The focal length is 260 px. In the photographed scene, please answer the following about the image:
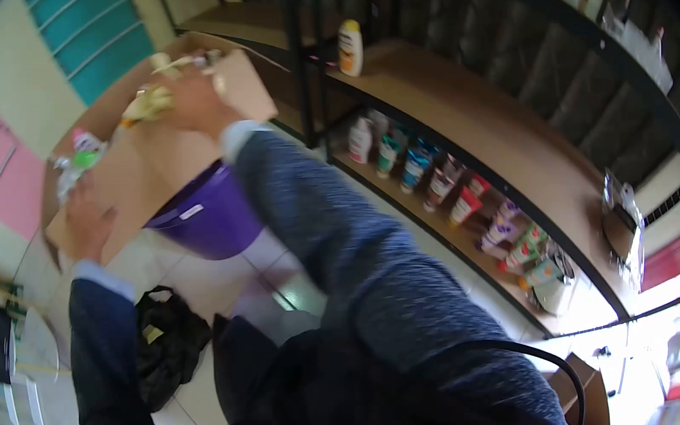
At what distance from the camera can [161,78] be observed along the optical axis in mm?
282

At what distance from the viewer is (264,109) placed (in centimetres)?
48.2

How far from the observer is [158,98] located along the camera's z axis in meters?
0.28

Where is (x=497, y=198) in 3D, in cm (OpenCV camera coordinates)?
(56.2, -6.2, 81.8)

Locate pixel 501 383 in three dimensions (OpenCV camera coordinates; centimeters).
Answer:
(10.4, 10.4, 11.6)

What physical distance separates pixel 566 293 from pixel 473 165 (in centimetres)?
65.5

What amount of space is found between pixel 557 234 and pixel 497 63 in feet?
2.15

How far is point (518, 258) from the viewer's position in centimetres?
70.3

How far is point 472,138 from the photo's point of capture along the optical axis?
563 millimetres

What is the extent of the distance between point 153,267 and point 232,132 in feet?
3.01

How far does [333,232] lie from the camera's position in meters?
0.21

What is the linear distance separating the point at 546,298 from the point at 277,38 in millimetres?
1250

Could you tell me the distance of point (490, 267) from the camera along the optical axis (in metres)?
0.81

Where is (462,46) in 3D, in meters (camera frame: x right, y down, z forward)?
(0.491, -0.674, 0.813)

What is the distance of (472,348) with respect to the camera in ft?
0.46

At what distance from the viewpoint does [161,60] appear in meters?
0.29

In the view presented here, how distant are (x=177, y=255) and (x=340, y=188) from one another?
3.055 feet
